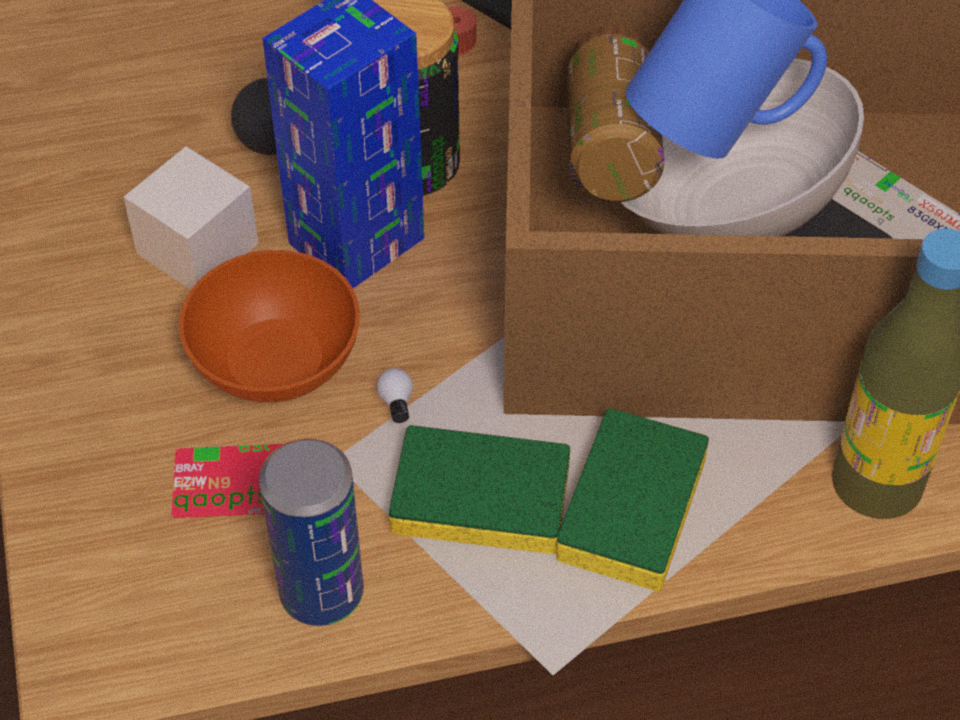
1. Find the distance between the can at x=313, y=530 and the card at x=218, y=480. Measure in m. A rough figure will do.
0.2 metres
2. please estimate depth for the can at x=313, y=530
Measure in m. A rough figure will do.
1.0 metres
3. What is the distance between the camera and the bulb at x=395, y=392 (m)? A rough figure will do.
1.2 metres
